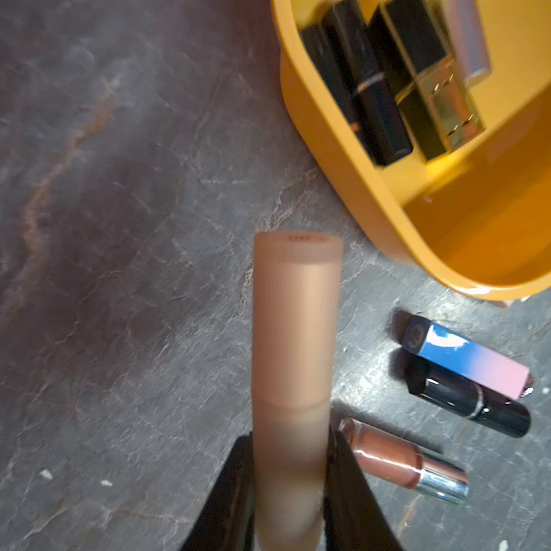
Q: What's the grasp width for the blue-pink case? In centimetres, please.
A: Maybe 1.9 cm.
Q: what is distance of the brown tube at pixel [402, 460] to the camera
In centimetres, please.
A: That's 16.9 cm.
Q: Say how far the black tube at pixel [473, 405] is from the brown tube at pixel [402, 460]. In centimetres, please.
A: Around 4.9 cm, point to point.
